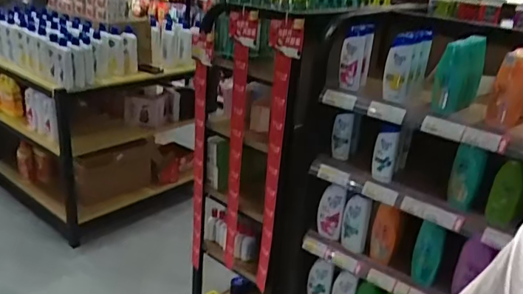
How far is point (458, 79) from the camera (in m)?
1.129
